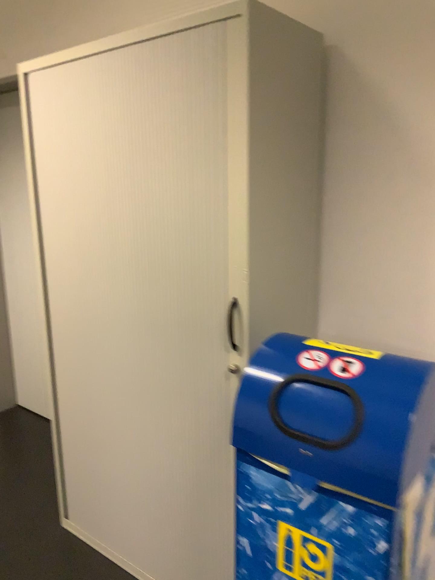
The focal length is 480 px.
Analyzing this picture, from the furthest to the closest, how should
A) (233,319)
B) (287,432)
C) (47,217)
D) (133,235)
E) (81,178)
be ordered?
(47,217), (81,178), (133,235), (233,319), (287,432)

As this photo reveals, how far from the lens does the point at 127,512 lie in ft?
5.90

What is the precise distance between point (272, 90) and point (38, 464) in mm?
2215

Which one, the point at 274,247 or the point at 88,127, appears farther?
the point at 88,127

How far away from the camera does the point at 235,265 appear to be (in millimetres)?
1287

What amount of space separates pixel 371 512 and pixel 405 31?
1.22m

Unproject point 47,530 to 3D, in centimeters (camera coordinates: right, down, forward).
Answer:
(-73, 107, 209)

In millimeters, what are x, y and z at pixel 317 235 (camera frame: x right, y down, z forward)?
(336, -160, 1612)

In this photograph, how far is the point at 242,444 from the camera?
1084mm

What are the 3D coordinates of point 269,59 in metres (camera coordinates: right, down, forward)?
(0.14, -0.59, 1.27)

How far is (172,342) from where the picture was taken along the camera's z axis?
149 cm

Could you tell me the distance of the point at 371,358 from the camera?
103 cm

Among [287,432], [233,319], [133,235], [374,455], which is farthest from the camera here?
[133,235]

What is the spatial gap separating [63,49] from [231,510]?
1.56m

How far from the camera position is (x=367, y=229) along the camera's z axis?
149 centimetres

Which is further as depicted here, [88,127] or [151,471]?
[151,471]

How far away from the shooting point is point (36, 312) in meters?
2.84

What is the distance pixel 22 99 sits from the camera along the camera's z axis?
174 cm

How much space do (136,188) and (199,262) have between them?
32 cm

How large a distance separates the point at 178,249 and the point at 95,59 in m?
0.65

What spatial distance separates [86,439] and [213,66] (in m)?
1.43

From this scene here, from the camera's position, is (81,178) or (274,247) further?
(81,178)

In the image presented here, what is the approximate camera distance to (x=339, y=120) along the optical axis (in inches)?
58.4
